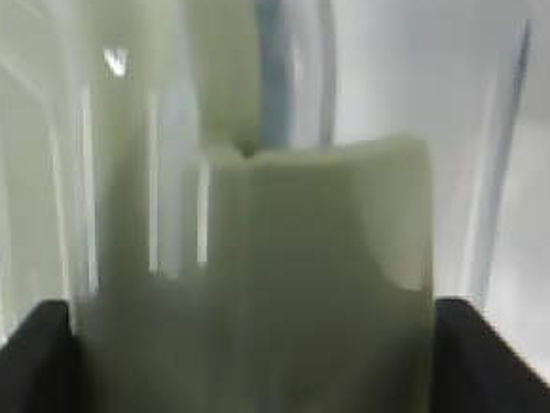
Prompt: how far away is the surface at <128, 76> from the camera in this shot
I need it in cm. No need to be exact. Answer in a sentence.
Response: I'd estimate 9 centimetres.

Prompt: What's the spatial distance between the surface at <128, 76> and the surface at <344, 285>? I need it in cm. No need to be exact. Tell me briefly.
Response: About 3 centimetres, straight-line.

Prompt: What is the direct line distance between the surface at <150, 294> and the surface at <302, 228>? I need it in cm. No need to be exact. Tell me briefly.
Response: Close to 2 centimetres.

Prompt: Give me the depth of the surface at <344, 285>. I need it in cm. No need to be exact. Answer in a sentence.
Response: I'd say 9 centimetres.

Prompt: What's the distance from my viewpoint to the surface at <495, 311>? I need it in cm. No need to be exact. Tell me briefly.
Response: Roughly 18 centimetres.

